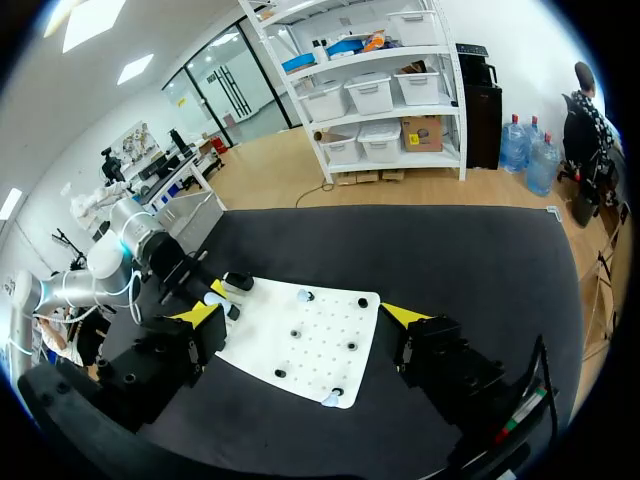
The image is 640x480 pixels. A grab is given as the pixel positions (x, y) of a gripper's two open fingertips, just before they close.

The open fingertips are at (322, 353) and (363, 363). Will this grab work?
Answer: No

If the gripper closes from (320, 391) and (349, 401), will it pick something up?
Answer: Yes

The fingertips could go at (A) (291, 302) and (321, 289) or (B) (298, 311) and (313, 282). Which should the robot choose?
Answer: B

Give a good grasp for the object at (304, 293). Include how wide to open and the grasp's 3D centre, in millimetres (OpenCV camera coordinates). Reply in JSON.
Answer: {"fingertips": [[300, 305], [311, 286]], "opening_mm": 33, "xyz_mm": [-3, 93, 304]}

